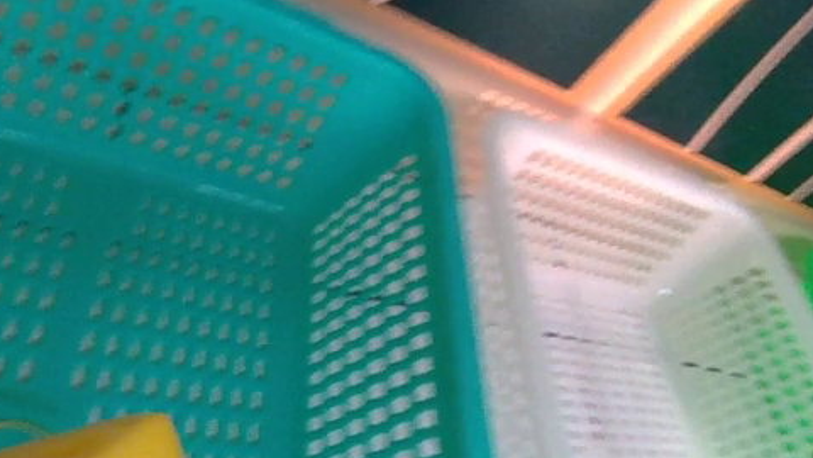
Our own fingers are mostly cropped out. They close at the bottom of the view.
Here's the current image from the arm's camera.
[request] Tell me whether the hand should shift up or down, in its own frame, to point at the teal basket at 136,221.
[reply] Down
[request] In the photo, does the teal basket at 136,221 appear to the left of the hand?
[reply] Yes
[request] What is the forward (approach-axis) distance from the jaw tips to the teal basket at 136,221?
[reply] 20.6 cm
